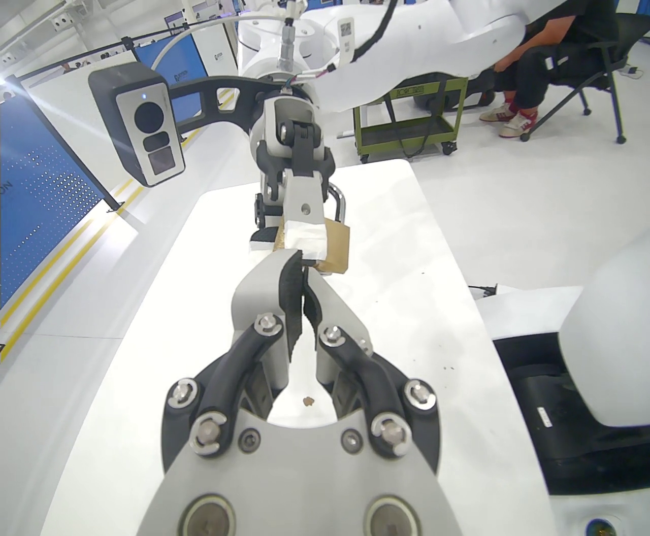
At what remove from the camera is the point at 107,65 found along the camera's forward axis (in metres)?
2.071

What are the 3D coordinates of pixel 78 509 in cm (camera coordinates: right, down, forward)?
(-29.1, 30.5, 26.2)

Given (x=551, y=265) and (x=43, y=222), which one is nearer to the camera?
(x=551, y=265)

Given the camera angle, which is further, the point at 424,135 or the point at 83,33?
the point at 83,33

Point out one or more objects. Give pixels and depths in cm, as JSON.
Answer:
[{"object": "key", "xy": [310, 263], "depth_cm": 13.0}]

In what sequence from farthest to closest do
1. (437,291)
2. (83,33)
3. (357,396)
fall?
(83,33) → (437,291) → (357,396)

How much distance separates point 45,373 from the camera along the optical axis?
1.155 metres

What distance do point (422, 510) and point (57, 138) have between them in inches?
108.28

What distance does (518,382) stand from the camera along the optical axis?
54.3 centimetres

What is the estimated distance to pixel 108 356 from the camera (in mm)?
1169

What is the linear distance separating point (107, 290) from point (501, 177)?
254.8 centimetres

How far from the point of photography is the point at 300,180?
13.2cm

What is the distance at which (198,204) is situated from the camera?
0.683 m

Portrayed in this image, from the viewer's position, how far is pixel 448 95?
179.4 cm

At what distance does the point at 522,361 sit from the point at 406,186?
499 mm

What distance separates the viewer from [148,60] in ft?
8.310

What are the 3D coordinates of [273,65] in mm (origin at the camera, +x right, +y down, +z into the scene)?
(-27, -165, 188)

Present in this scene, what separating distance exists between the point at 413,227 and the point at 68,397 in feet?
5.282
